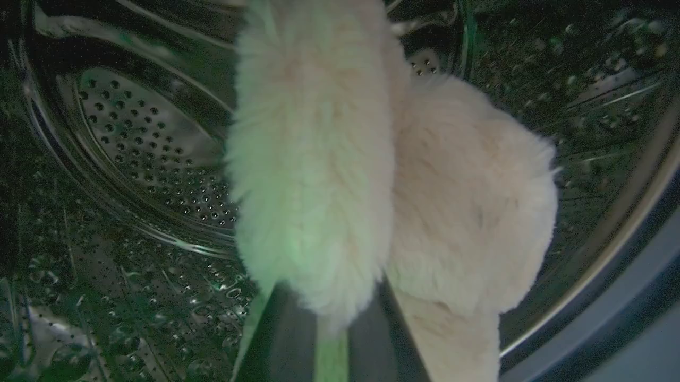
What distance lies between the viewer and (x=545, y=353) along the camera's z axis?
0.162 metres

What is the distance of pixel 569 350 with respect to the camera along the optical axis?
153 mm

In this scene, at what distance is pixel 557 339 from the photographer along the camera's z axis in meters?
0.160

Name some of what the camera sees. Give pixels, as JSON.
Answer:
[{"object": "steel drum", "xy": [133, 138]}]

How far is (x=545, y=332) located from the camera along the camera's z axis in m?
0.167

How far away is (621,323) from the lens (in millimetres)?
137

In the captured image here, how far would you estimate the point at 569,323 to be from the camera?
159 mm
